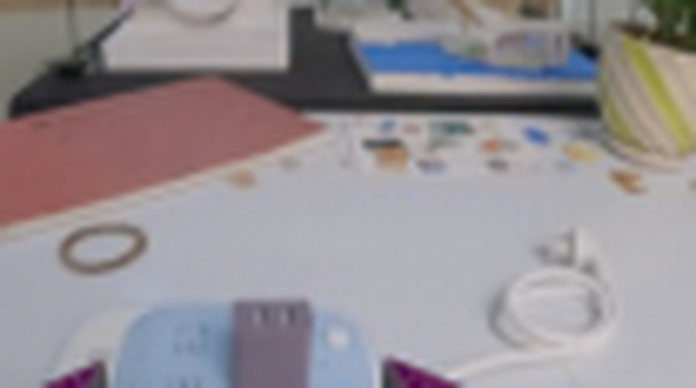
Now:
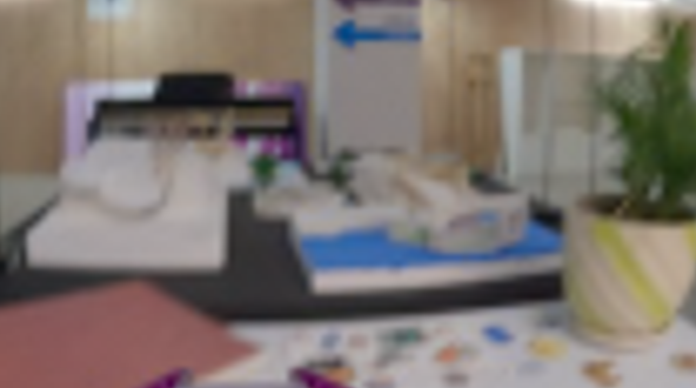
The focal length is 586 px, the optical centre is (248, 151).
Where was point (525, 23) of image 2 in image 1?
out of view
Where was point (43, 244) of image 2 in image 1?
[118, 50]
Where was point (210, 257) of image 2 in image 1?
[277, 59]
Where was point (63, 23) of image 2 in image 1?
out of view
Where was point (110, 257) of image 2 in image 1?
[181, 61]
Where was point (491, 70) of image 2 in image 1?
out of view
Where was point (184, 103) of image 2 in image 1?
out of view
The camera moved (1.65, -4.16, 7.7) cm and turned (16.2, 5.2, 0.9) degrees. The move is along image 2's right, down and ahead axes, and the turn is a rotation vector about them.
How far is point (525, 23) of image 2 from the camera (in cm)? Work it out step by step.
Same point in image 1: out of view, so can't triangulate
Depth by eye ≈ 570.0 cm
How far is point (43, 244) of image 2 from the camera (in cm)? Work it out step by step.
Same point in image 1: (118, 50)
Lens distortion: too large to triangulate
Depth by eye ≈ 95.1 cm
